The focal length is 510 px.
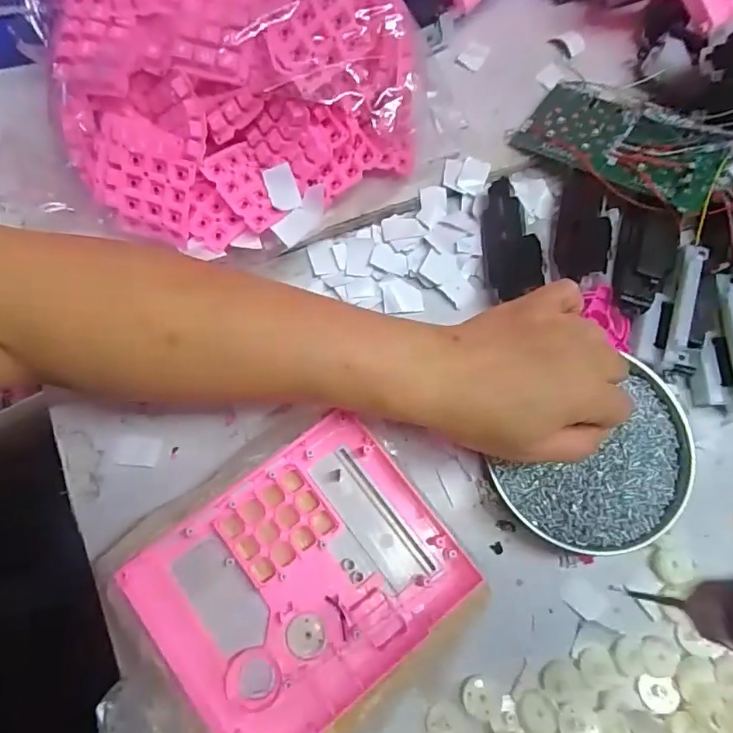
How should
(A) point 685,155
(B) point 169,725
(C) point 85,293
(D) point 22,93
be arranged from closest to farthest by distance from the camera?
(C) point 85,293
(B) point 169,725
(A) point 685,155
(D) point 22,93

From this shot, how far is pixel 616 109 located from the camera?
0.405m

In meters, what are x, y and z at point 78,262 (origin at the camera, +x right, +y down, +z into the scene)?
(-0.136, -0.048, 0.240)

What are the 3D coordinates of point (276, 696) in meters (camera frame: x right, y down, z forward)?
(-0.049, 0.180, 0.271)

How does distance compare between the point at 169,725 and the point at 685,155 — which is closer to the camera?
the point at 169,725

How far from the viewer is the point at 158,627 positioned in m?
0.273

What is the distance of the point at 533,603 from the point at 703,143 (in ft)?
1.122

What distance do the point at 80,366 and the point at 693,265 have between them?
39.5cm

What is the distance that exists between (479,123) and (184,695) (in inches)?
17.62

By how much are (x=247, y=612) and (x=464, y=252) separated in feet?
0.934

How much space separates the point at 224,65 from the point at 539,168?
9.69 inches

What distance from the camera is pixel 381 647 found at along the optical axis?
11.01 inches

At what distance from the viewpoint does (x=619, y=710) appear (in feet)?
0.996

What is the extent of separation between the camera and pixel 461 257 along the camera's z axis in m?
0.387

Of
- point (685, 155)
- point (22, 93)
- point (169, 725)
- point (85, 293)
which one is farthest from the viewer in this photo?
point (22, 93)

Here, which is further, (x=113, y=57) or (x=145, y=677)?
(x=113, y=57)

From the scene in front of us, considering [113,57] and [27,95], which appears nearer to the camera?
[113,57]

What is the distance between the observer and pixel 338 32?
1.022 ft

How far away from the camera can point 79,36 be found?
0.324 m

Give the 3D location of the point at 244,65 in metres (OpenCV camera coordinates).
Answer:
(-0.076, -0.187, 0.324)

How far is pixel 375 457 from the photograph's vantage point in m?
0.314

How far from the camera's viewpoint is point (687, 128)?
38.3cm

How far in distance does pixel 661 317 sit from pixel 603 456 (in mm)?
117
